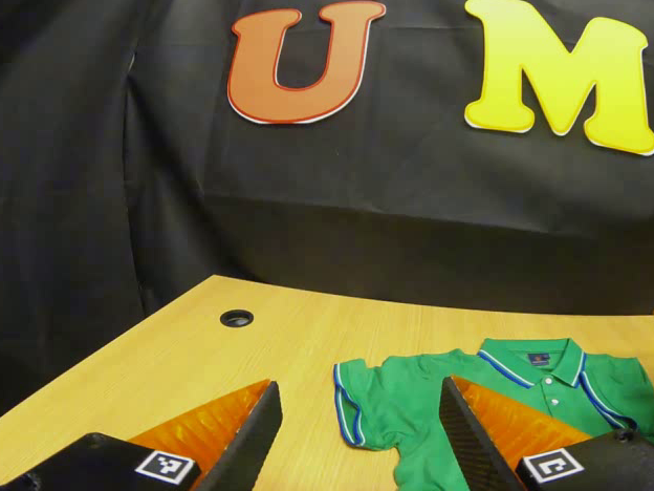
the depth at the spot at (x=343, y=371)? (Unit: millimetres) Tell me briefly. The estimated depth of the spot at (x=343, y=371) from the camera is 359 millimetres.
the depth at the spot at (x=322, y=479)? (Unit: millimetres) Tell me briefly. The estimated depth of the spot at (x=322, y=479) from the camera is 213 millimetres.
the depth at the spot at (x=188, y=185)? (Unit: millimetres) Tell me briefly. The estimated depth of the spot at (x=188, y=185) from the camera is 623 millimetres.
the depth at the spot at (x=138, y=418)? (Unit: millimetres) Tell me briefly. The estimated depth of the spot at (x=138, y=418) from the camera is 263 millimetres.
